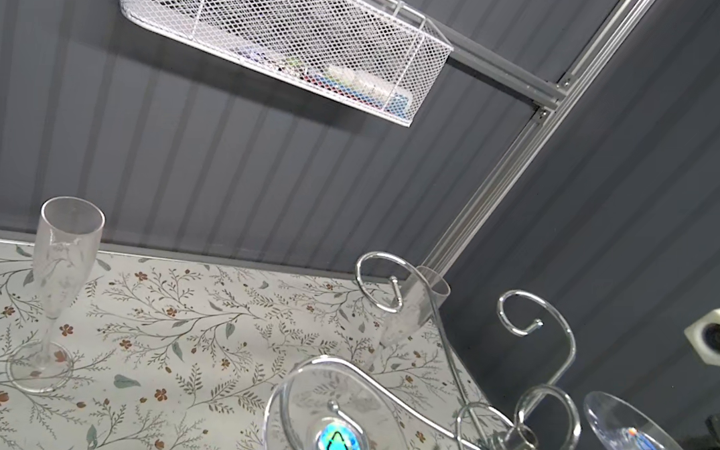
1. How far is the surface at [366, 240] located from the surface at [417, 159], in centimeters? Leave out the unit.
19.0
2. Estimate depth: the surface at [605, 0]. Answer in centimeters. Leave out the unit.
85.1
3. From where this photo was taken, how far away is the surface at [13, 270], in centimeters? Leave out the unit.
51.9
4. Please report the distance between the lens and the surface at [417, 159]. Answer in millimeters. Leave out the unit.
884
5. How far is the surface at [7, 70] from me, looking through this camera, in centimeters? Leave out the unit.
47.2
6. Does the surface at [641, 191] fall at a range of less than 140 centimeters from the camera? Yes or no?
yes
